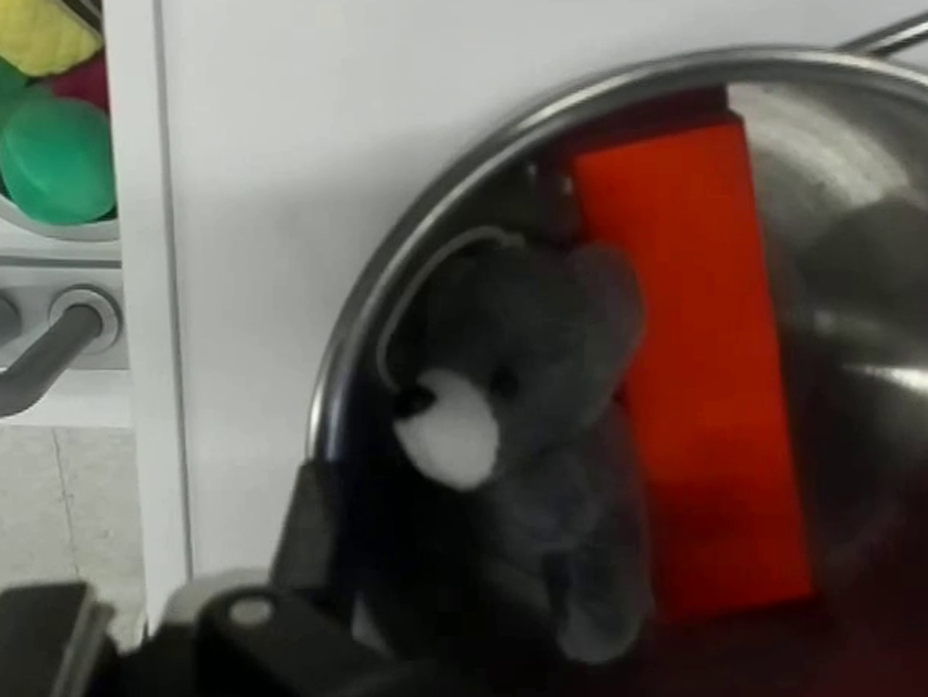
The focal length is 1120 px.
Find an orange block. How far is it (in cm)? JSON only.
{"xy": [662, 184], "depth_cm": 17.4}
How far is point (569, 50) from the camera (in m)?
0.193
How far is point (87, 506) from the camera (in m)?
1.159
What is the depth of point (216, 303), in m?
0.207
